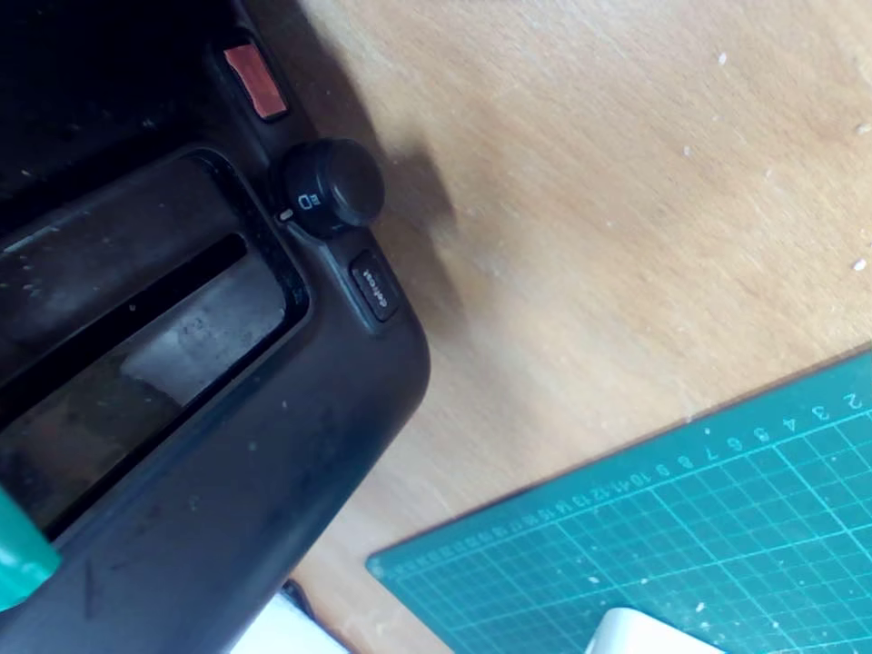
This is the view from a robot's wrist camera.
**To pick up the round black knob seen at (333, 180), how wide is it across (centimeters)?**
I'd say 4.0 cm.

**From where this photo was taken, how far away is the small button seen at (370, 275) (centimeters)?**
30.4 cm.

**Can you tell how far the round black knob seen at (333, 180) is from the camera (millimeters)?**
I'd estimate 262 mm.

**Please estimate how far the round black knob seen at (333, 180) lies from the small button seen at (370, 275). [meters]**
That's roughly 0.054 m.

